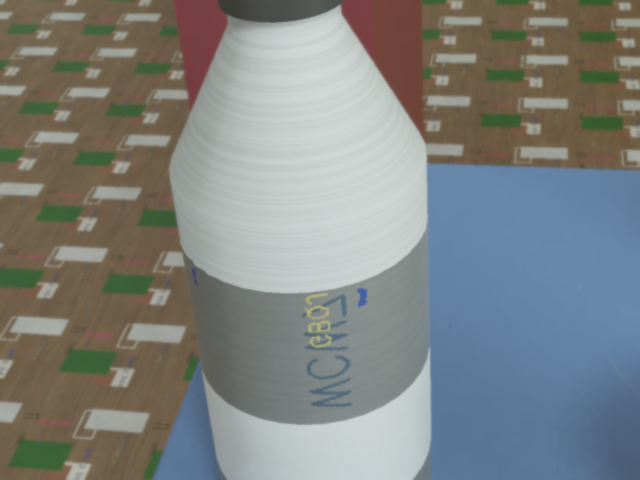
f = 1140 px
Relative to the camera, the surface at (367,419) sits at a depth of 294 mm.
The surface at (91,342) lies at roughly 1687 mm from the camera.
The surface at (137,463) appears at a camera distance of 1478 mm.
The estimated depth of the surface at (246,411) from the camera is 295 mm.
